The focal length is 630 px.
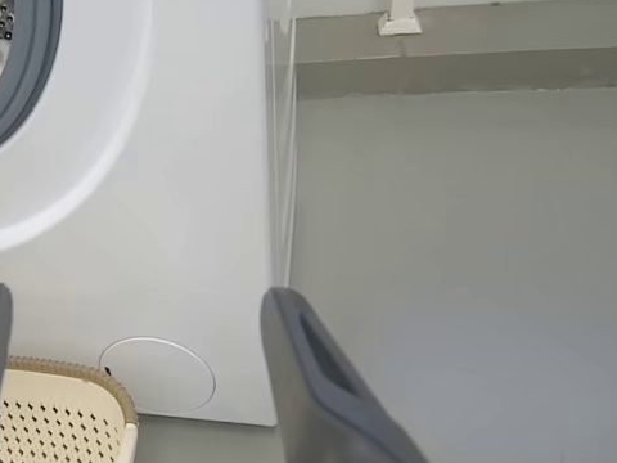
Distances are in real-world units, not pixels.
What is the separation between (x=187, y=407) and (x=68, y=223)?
210mm

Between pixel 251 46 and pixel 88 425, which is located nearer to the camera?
pixel 251 46

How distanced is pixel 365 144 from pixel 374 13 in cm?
28.7

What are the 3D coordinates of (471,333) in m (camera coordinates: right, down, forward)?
(0.153, 0.101, 0.698)

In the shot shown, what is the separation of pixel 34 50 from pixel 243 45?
14.3 centimetres

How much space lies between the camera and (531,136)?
40.40 inches

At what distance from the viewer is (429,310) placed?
724 millimetres

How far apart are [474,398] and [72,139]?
0.427 metres

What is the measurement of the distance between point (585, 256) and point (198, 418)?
0.471 metres

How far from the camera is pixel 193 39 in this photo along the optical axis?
36.7 centimetres

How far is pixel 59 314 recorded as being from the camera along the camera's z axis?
49.8 centimetres

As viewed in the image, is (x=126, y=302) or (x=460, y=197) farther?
(x=460, y=197)

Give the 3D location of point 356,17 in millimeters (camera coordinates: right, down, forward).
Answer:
(83, -376, 1162)

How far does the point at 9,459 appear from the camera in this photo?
20.36 inches

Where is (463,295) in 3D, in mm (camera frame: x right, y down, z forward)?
(157, 68, 746)

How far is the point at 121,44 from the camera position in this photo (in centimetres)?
38.3

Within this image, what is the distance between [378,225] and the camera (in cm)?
84.5

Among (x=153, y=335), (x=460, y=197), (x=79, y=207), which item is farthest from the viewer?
(x=460, y=197)

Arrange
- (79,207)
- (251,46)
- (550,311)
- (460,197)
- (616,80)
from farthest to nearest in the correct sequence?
(616,80)
(460,197)
(550,311)
(79,207)
(251,46)

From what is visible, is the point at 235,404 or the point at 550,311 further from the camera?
the point at 550,311

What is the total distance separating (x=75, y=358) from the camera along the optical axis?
52.8cm

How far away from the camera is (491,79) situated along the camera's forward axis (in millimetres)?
1124

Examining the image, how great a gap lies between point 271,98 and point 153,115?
7.6 cm
